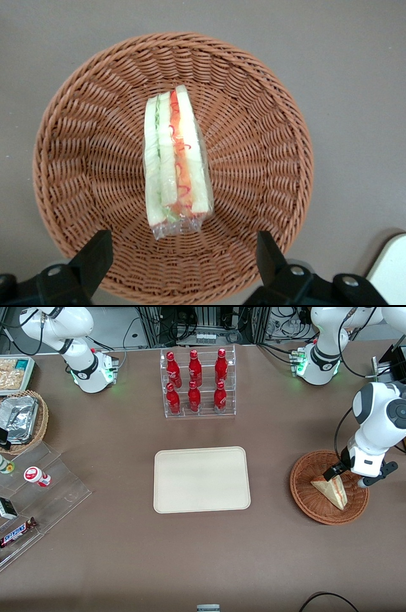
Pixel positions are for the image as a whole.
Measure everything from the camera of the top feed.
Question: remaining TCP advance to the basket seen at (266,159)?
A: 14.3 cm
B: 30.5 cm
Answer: A

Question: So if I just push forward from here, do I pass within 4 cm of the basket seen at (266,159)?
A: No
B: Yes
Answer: A

